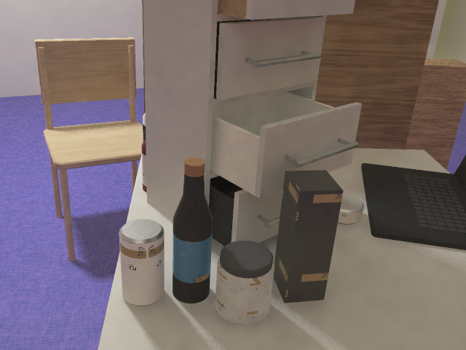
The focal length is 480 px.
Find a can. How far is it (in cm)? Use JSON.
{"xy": [142, 262], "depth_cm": 70.9}
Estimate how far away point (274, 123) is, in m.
0.747
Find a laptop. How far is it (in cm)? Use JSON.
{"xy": [416, 205], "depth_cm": 108.0}
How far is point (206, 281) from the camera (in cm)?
75.9
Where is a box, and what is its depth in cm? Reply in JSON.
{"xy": [306, 234], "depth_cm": 72.3}
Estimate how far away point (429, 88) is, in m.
2.445
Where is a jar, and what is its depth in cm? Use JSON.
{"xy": [244, 282], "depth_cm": 68.6}
